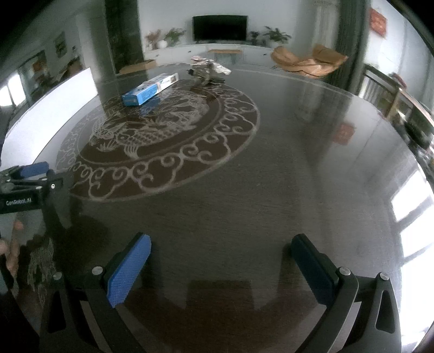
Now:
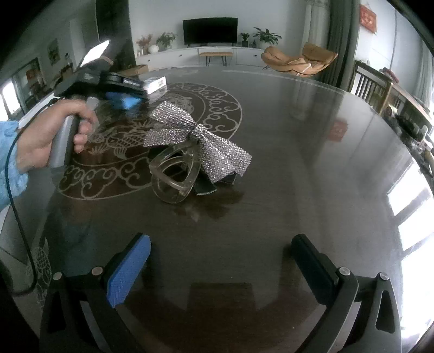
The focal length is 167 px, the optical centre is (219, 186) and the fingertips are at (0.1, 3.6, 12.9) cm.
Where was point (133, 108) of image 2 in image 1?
[143, 104]
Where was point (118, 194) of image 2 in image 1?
[129, 195]
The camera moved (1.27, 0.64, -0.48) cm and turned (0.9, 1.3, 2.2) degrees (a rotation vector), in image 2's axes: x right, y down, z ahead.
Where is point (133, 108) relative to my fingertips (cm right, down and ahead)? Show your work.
In image 1: (143, 104)
Lens distortion: too large to triangulate
Depth by eye ~ 24.2 cm
Right of the camera ~ -15.3 cm
Down from the camera ~ -13.6 cm
Offset = (right, down, depth) - fingertips = (-15.3, -13.6, 24.2) - (0.1, 3.6, 12.9) = (-15.4, -17.2, 11.3) cm
Is that point where the fingertips would close? no
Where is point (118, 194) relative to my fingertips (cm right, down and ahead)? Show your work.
In image 1: (129, 195)
Lens distortion: too large to triangulate
Depth by eye ~ 13.2 cm
Right of the camera ~ -9.3 cm
Down from the camera ~ 0.7 cm
Offset = (right, down, depth) - fingertips = (-9.3, 0.7, 13.2) - (0.1, 3.6, 12.9) = (-9.4, -2.9, 0.3) cm
Is that point where the fingertips would close? no
